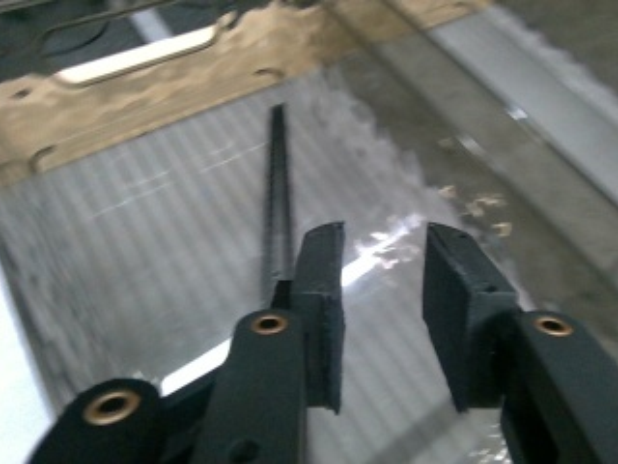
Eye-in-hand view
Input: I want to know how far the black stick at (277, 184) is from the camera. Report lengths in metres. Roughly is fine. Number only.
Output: 0.23
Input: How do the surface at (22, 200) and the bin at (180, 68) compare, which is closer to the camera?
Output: surface at (22, 200)
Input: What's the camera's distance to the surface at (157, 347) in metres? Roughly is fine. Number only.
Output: 0.19
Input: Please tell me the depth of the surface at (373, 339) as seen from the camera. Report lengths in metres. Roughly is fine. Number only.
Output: 0.20
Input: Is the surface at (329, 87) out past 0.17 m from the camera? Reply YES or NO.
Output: YES
